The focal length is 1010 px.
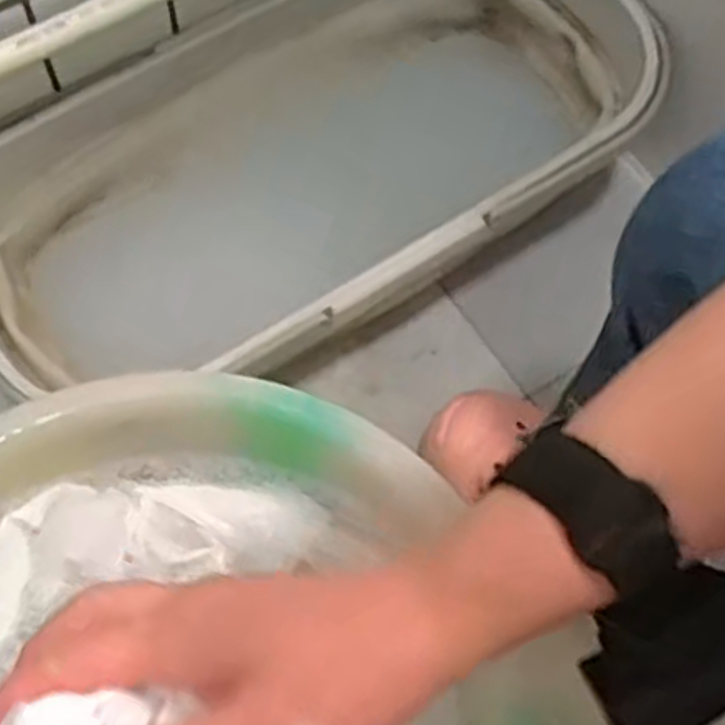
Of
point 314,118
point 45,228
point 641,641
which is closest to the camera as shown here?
point 641,641

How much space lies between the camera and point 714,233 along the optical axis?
36.0 centimetres

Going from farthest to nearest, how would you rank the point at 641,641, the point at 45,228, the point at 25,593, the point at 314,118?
the point at 314,118
the point at 45,228
the point at 25,593
the point at 641,641

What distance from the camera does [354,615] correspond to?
0.917 feet

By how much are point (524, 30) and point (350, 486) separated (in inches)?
16.99

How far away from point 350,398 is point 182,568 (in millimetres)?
213

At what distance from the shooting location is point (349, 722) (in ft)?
0.87

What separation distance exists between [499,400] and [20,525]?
35.0cm

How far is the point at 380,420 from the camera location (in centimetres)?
79.8

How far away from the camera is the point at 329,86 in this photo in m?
0.85

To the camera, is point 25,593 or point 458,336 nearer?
point 25,593

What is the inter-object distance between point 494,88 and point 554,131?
6.2 cm

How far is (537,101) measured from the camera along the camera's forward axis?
2.837 ft

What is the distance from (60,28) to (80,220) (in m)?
0.17

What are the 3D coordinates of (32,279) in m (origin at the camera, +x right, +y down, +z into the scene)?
(-0.249, -0.061, 0.769)

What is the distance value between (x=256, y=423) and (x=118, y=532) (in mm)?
118

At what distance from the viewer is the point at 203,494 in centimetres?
67.8

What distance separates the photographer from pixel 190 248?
0.84m

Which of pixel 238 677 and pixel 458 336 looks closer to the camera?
pixel 238 677

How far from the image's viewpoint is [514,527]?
289 mm

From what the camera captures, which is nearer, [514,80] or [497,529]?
[497,529]

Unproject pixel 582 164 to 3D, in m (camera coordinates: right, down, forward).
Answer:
(0.156, -0.140, 0.730)

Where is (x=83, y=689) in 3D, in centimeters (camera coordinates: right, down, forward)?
(-8.1, 9.5, 28.8)
